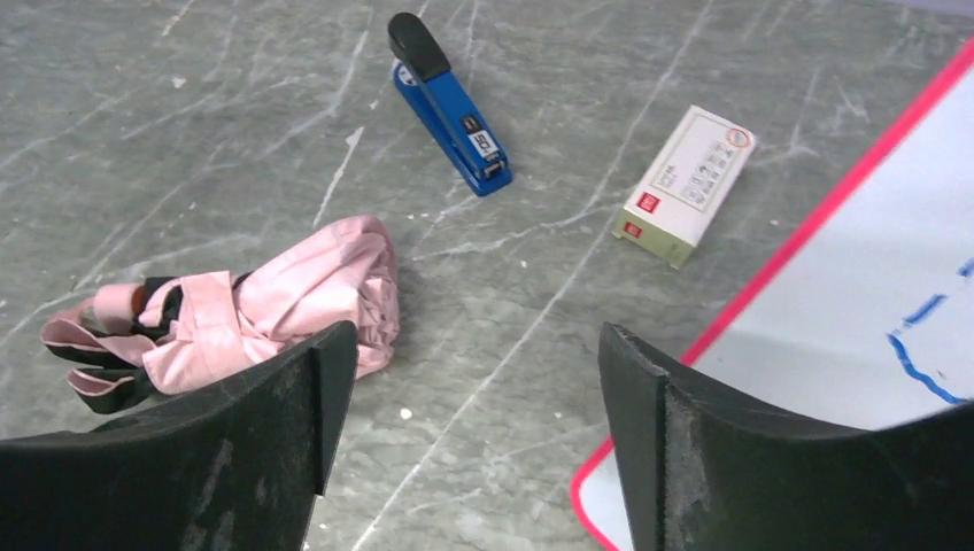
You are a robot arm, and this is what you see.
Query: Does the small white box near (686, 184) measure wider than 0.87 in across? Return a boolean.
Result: True
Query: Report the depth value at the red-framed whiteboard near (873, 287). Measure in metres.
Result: Somewhere near 0.181 m.
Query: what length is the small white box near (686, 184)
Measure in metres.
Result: Probably 0.116 m.
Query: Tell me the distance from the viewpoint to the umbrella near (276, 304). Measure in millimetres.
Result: Somewhere near 282 mm.
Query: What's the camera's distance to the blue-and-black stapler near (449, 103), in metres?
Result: 0.365 m, roughly.
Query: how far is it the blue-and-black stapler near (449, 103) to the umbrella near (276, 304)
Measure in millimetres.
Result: Best guess: 188 mm.
